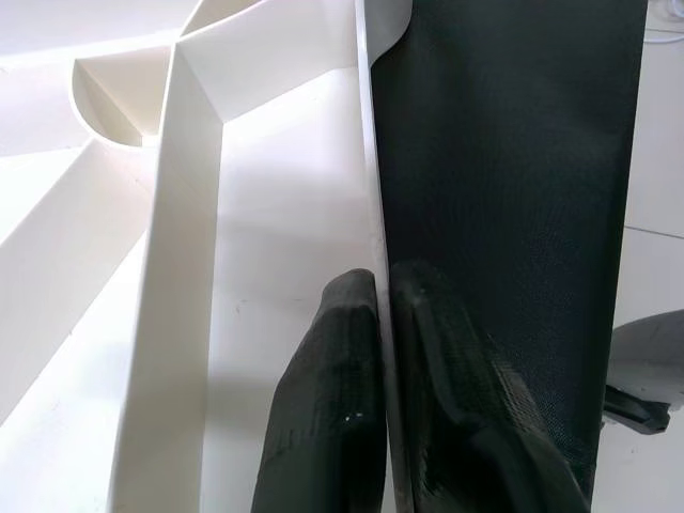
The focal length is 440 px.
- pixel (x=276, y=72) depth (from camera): 5.8 inches
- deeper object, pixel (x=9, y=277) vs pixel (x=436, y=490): pixel (x=9, y=277)
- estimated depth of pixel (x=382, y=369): 2.7 inches
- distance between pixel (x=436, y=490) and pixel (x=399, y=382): 0.9 inches
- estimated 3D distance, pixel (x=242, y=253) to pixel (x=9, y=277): 2.3 inches
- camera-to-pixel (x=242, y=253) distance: 4.4 inches
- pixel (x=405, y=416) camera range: 2.8 inches
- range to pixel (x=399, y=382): 2.9 inches
